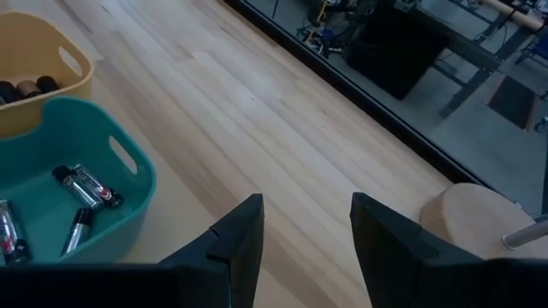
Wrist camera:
**In the frame, are the gripper jaws left or right of the teal tray near [69, 141]? Answer in JSON.**
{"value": "right"}

**From the gripper's fingertips, is the small battery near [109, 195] farther than 10 centimeters away in a straight line? Answer in JSON.**
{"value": true}

**Answer up or down. In the frame, which way is the teal tray near [69, 141] from the small battery? Answer in JSON.**
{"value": "up"}

**Would a 4 centimeters advance of the gripper leave its fingertips short of the spot where they're even with the teal tray near [69, 141]? Answer in JSON.**
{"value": true}

